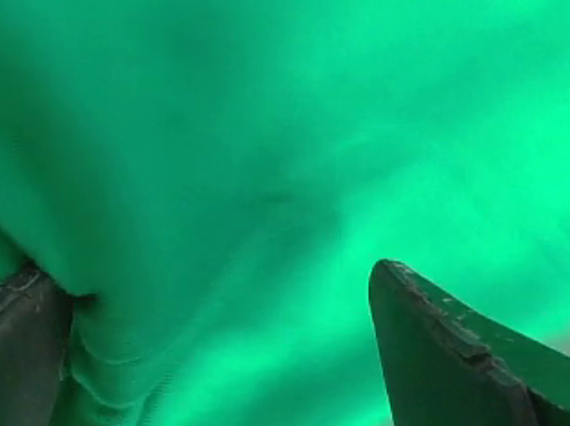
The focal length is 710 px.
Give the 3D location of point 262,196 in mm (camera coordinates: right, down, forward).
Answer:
(-5, -4, 159)

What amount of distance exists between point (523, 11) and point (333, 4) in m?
0.051

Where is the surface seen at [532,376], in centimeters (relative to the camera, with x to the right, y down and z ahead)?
(3.0, 2.0, 9.0)

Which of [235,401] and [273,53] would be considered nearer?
[273,53]

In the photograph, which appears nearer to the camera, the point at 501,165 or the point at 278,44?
the point at 278,44

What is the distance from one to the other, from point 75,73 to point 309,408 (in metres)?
0.099

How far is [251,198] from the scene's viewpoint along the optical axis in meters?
0.158

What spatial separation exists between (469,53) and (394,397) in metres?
0.082

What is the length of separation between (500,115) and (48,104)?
0.108 m

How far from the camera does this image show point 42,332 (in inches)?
5.10

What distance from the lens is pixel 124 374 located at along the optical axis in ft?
0.502

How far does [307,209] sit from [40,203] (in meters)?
0.059

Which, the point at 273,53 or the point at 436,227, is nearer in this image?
the point at 273,53

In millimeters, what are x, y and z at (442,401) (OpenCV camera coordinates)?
(23, 28, 109)

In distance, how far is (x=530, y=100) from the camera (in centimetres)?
18.1

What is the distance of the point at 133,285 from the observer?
5.82 inches

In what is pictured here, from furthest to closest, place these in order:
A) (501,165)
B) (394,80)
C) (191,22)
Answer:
(501,165) > (394,80) > (191,22)

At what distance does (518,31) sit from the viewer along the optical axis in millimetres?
173

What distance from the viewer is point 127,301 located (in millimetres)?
148

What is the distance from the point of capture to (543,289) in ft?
0.657

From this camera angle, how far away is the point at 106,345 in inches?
5.89

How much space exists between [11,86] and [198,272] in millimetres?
57

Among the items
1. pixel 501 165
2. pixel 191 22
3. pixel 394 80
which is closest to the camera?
pixel 191 22
